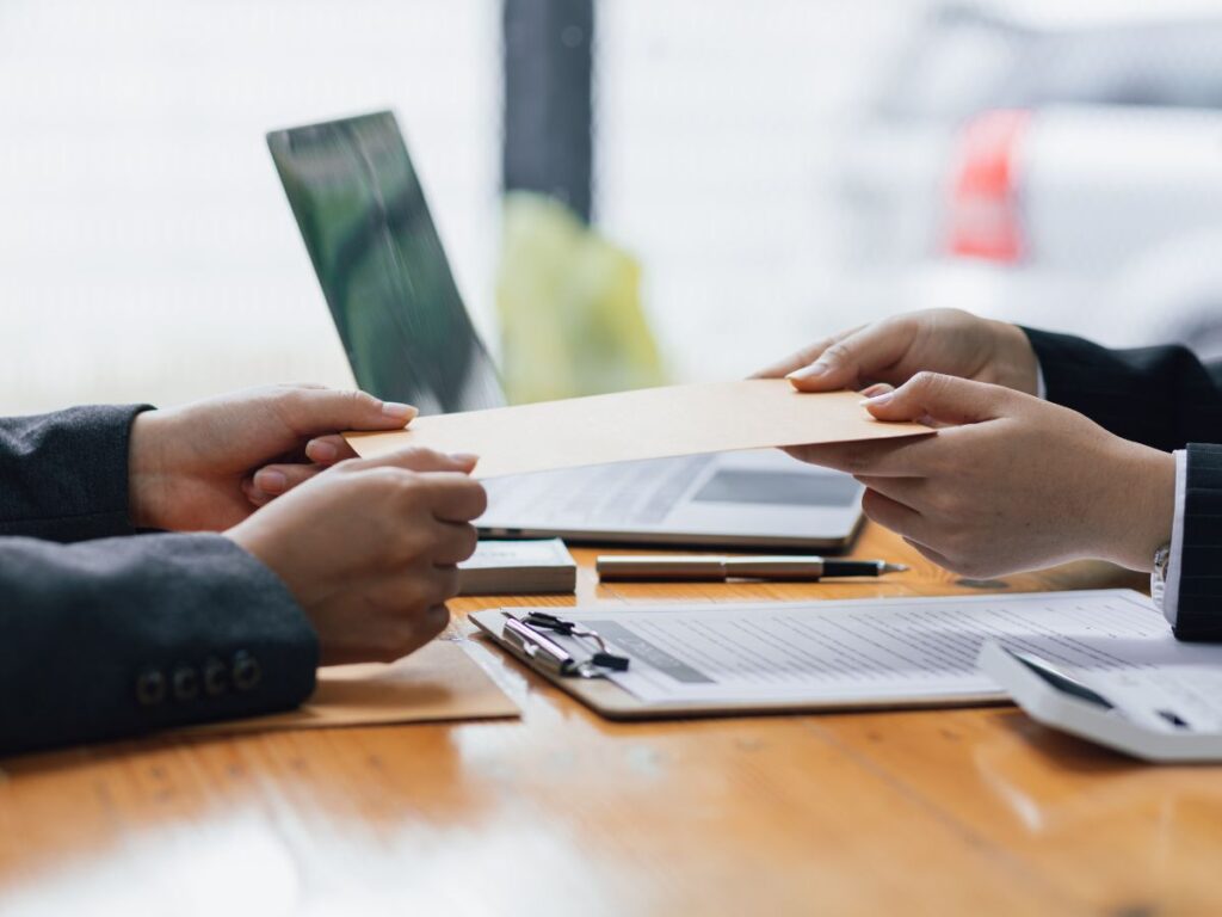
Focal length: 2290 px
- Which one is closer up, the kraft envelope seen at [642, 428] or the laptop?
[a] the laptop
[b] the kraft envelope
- b
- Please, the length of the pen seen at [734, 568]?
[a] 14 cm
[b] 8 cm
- a
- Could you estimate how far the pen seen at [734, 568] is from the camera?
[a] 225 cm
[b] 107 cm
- b
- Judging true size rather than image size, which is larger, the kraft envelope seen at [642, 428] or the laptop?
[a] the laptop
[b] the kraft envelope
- a
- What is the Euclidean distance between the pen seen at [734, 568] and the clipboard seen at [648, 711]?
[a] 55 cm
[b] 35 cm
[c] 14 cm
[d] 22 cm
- d
